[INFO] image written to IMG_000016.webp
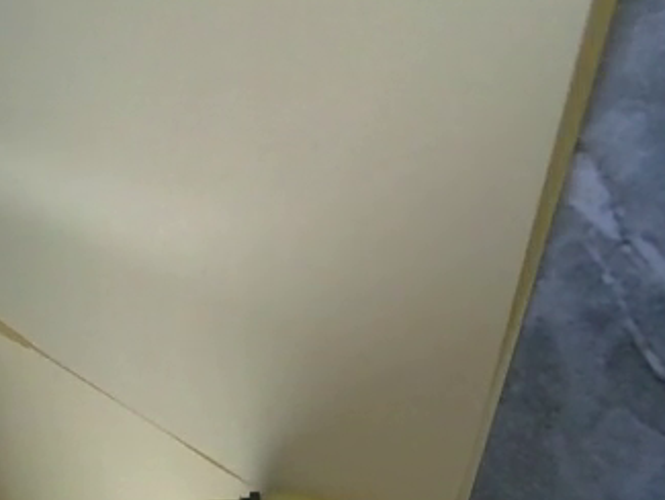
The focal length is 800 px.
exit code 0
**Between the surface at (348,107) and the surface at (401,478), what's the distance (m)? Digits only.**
0.038

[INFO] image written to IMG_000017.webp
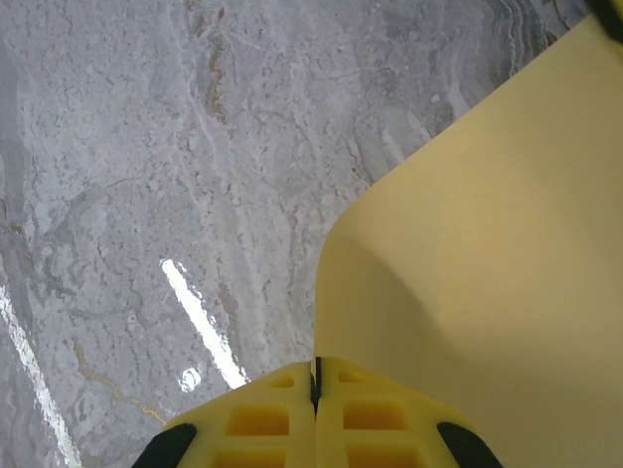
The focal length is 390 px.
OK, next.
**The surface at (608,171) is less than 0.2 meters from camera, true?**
Yes.

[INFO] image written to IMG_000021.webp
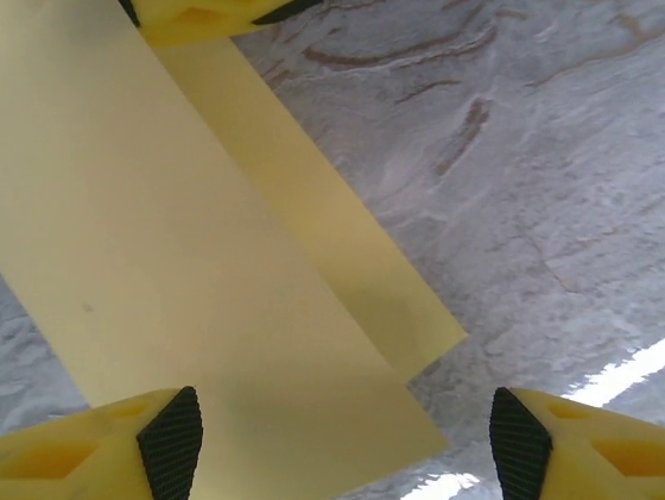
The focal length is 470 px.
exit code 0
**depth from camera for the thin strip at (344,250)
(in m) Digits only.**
0.128

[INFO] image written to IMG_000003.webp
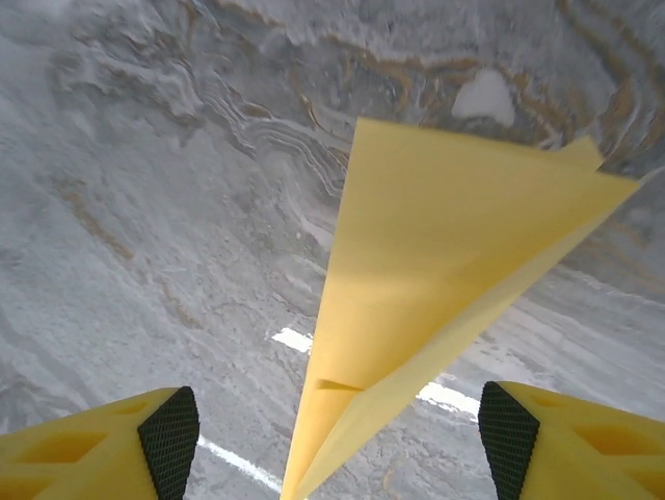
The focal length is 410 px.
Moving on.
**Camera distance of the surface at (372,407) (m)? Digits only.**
0.165

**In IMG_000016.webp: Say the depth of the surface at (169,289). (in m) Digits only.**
0.098

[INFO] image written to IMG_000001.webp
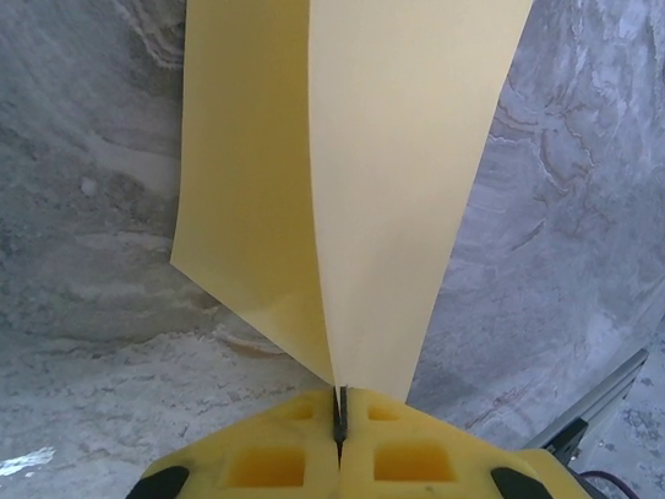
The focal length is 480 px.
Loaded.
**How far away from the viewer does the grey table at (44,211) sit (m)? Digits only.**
0.075

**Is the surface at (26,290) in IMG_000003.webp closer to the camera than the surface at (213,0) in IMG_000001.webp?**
No.

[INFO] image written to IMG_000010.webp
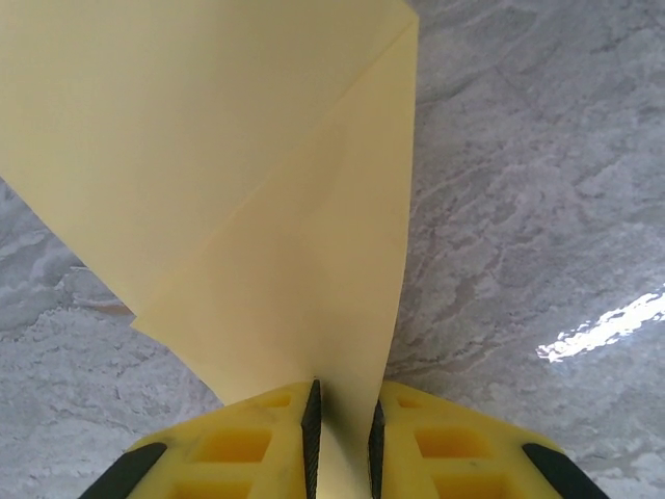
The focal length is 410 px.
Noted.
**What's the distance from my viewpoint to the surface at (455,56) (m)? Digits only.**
0.083

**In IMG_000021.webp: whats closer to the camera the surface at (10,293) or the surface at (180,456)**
surface at (180,456)

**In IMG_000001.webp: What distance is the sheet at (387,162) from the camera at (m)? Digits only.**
0.104

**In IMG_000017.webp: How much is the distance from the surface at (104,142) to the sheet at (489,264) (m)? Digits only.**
0.144

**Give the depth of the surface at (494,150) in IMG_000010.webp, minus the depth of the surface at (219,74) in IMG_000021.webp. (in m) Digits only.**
-0.049

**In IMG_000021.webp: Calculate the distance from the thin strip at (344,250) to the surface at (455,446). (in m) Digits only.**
0.060

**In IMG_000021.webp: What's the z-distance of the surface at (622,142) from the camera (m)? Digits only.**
0.121

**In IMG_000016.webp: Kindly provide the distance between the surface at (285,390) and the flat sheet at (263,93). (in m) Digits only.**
0.033

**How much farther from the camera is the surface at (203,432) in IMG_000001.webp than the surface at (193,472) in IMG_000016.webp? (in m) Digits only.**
0.021

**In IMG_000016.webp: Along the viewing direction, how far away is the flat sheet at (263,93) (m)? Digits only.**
0.084

